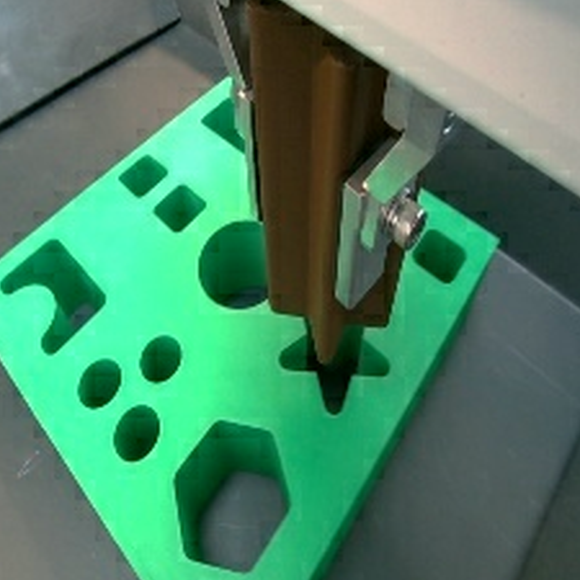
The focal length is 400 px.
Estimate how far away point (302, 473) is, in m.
0.18
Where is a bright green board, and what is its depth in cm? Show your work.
Position in the image: (158, 248)
Edge pixels: (11, 252), (382, 460)
Size in the image = sqrt((382 - 11)**2 + (460 - 252)**2) = 425 px
Real size ~ 23.6 cm
Depth = focal length * real size / size in the image = 400 * 23.6 / 425 = 22.2 cm
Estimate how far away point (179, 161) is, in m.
0.28
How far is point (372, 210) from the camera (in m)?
0.11
